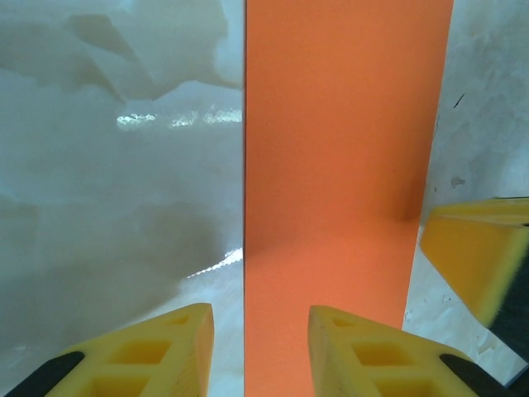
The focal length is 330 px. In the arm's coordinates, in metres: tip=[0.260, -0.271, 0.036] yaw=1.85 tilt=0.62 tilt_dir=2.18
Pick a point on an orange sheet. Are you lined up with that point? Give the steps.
Orange sheet: pixel (344, 74)
Spot straight below the gripper: (225, 286)
Gap right in the image ≈ 0.049 m
Gap up in the image ≈ 0.071 m
Image right, in the arm's axes = (cos(yaw), sin(yaw)) = (cos(1.85), sin(1.85)) = (-0.276, 0.961)
Image up, in the arm's axes = (-sin(yaw), cos(yaw)) = (-0.961, -0.276)
Move = gap right × image right + gap up × image up = 0.049 × (-0.276, 0.961) + 0.071 × (-0.961, -0.276) = (-0.082, 0.027) m
New position = tip + move = (0.260, -0.271) + (-0.082, 0.027) = (0.178, -0.244) m
Length of the move = √((-0.082)² + 0.027²) = 0.086 m
Lined up (within 0.02 m)? 0.086 ≥ 0.02, so no
